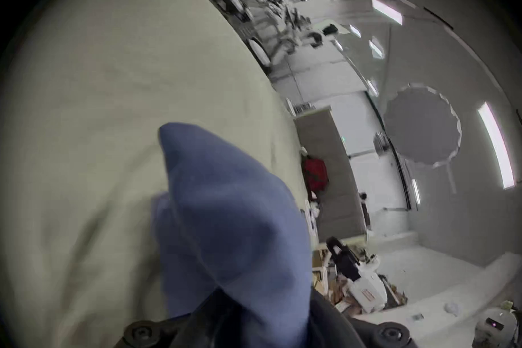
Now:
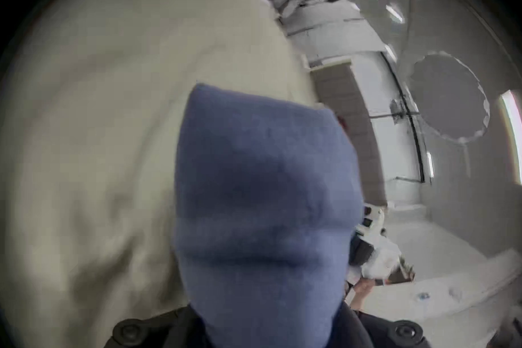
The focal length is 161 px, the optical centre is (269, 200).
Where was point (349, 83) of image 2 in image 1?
[328, 127]
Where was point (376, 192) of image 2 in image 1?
[355, 224]
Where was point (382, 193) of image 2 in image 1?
[361, 224]
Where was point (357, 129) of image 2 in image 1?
[334, 169]
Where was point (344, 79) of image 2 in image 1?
[323, 124]
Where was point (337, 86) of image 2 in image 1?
[317, 131]
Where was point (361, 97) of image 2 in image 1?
[338, 139]
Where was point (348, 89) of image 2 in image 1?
[327, 133]
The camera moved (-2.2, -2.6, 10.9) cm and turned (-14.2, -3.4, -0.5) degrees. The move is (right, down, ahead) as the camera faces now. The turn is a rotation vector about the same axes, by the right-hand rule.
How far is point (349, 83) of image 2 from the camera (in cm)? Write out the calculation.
Same point in image 1: (328, 127)
Lens distortion: too large to triangulate
Estimated depth ~ 87.1 cm
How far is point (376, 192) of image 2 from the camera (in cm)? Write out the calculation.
Same point in image 1: (355, 224)
Lens distortion: too large to triangulate
Estimated depth ~ 87.5 cm
